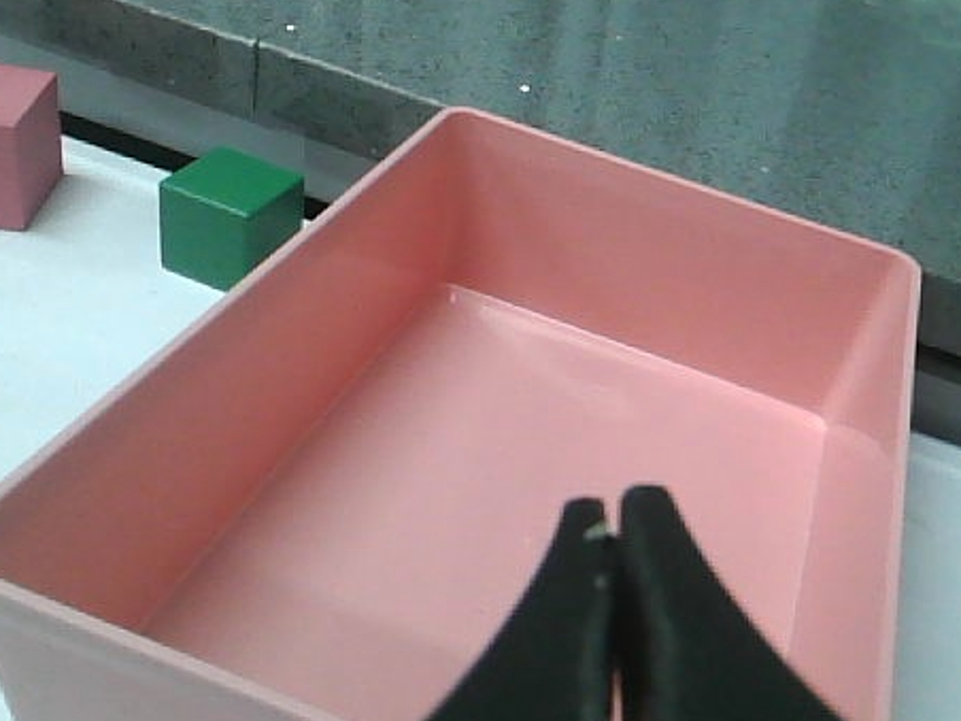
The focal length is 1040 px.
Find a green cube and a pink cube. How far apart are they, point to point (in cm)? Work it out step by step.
Green cube: at (230, 205), depth ≈ 48.5 cm
Pink cube: at (1, 160), depth ≈ 49.1 cm
Offset across the image ≈ 11.1 cm
Depth offset = 49.1 - 48.5 = 0.6 cm
Straight-line distance = √(offset across the image² + depth offset²) = √(11.1² + 0.6²) = 11.1 cm
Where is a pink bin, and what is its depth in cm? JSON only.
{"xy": [260, 560], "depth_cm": 38.0}
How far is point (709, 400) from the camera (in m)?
0.51
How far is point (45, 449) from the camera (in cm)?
28.4
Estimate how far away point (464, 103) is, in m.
0.52
